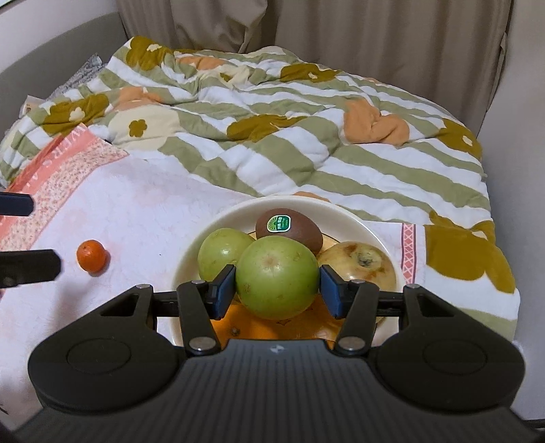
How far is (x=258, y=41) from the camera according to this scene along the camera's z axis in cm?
108.7

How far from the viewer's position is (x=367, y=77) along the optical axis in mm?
1091

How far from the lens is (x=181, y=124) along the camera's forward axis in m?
0.691

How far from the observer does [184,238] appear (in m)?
0.260

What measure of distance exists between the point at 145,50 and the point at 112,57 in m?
0.184

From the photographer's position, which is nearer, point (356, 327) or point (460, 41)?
point (356, 327)

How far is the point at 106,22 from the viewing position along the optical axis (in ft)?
3.248

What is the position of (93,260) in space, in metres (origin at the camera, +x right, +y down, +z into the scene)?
(-0.192, 0.053, 0.214)

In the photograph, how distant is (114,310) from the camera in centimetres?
6.8

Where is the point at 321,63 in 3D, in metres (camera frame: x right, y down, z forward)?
(0.238, -0.756, 1.148)

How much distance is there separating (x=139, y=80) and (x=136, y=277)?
96.4 centimetres

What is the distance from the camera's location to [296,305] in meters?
0.121

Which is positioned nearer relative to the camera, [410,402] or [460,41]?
[410,402]

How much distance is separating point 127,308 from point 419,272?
0.258 m

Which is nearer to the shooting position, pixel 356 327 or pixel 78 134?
pixel 356 327

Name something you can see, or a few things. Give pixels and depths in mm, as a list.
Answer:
- green apple (277, 282): 119 mm
- bowl (358, 222): 232 mm
- striped quilt (307, 136): 608 mm

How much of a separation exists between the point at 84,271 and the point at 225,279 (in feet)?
0.746

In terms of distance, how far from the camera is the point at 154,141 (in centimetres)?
67.4
